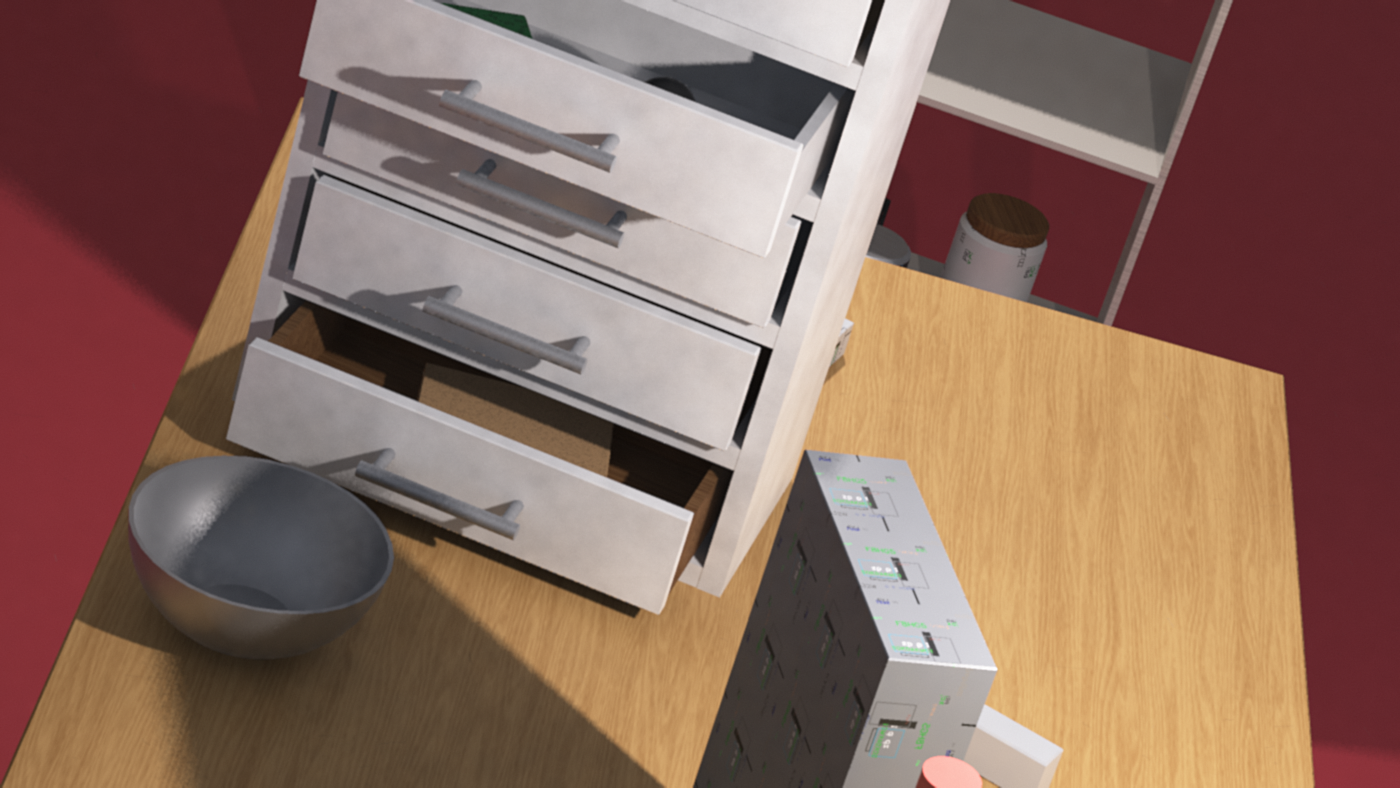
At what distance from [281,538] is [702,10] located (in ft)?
1.388

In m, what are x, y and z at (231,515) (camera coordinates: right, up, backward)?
(-0.293, -0.076, -2.382)

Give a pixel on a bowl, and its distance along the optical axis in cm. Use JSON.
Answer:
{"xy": [256, 554], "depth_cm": 238.4}

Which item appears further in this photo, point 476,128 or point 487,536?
point 487,536

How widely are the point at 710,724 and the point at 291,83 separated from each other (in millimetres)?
2076

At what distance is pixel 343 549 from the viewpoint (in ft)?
7.787

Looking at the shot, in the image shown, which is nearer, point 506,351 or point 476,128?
point 476,128

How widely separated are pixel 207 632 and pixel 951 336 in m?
0.814

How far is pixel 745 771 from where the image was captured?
2135 millimetres

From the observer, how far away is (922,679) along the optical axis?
195.9cm

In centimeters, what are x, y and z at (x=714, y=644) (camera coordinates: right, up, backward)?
(0.9, -16.2, -246.0)

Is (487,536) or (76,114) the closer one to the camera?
(487,536)

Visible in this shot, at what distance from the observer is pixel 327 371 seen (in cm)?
243.9

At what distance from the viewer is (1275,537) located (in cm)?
276.6

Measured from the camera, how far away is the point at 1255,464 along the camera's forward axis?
2850 millimetres

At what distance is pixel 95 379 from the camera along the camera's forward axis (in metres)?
3.704

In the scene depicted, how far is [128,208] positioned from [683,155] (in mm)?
1834

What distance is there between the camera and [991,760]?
2404mm
